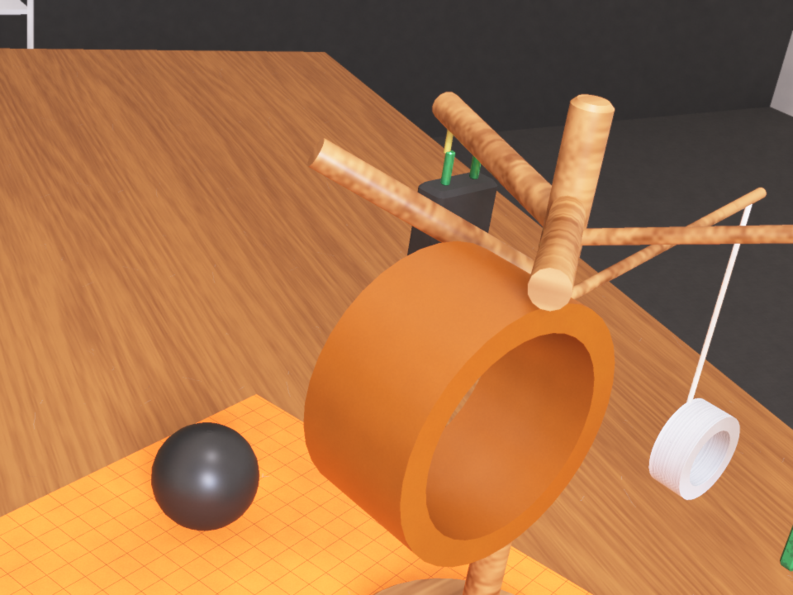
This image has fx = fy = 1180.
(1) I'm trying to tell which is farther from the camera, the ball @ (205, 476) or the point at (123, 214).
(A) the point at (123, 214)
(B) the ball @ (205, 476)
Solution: A
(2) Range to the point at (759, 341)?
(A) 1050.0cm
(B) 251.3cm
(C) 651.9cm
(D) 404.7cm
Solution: B
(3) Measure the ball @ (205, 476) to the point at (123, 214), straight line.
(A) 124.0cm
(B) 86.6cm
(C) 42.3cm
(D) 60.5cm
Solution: C
